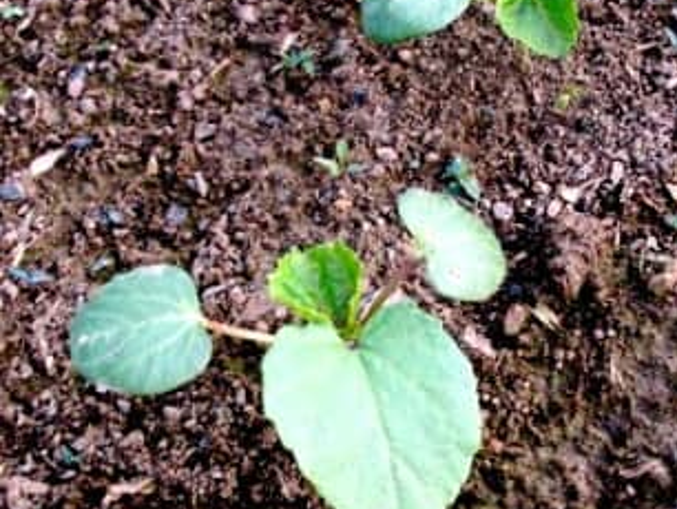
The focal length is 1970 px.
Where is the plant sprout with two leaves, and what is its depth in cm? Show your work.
Position in the image: (332, 366)
Edge pixels: (80, 308), (474, 401)
Size in the image = sqrt((474 - 80)**2 + (401 - 308)**2) = 405 px
True size ~ 9.1 cm
Distance = focal length * true size / size in the image = 1970 * 9.1 / 405 = 44.3 cm
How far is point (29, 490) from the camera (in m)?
0.512
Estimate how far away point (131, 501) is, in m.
0.510
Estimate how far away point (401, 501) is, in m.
0.424
